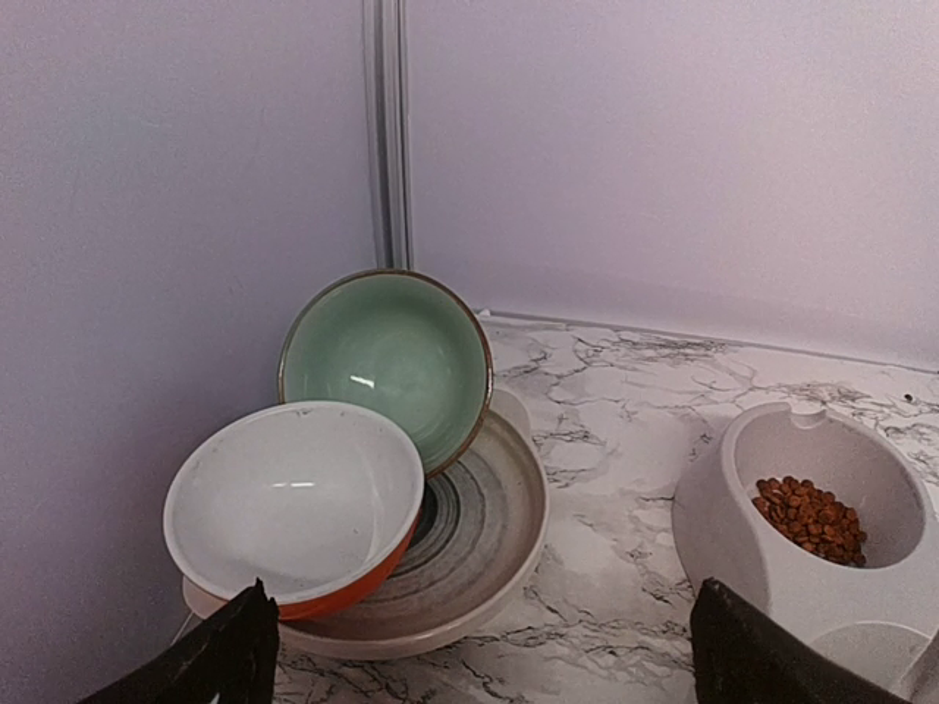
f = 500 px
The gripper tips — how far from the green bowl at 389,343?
Approximately 21.3cm.

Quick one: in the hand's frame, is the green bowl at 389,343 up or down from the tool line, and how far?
2.4cm down.

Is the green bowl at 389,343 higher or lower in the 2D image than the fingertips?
Higher.

